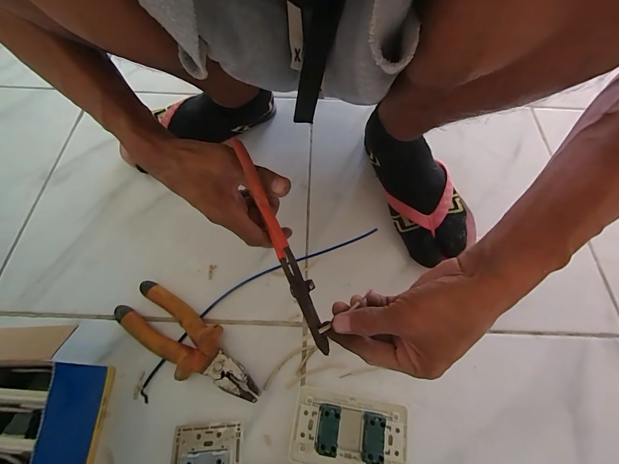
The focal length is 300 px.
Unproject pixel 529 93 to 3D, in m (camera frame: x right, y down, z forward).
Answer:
(0.135, -0.085, 0.186)

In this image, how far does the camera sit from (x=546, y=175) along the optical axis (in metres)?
0.238

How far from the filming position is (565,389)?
34.9cm

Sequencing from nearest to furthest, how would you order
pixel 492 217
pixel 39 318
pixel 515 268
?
pixel 515 268 < pixel 39 318 < pixel 492 217

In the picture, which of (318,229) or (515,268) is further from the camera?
(318,229)

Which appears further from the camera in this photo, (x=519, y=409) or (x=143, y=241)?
(x=143, y=241)

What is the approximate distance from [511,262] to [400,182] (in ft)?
0.794

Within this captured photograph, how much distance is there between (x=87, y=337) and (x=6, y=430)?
10.4 centimetres

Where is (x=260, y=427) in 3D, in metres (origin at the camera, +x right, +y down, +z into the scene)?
(-0.053, 0.209, 0.322)

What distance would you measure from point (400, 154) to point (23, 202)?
1.795 ft

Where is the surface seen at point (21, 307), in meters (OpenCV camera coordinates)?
(-0.351, 0.093, 0.363)

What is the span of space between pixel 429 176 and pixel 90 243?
0.479 metres

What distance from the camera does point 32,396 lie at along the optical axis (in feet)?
0.919

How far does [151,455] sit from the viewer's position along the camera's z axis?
29.9 centimetres

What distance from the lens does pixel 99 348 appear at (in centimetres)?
35.1

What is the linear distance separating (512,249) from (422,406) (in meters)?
0.216

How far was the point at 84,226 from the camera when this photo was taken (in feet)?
1.369

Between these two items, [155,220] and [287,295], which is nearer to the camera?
[287,295]

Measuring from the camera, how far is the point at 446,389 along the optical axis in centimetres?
34.5

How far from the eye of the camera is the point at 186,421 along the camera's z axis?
31.1 centimetres

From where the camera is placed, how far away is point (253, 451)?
1.017 feet

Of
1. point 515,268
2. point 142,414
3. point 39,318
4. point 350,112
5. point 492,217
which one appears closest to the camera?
point 515,268

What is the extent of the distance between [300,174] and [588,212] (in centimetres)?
34.8
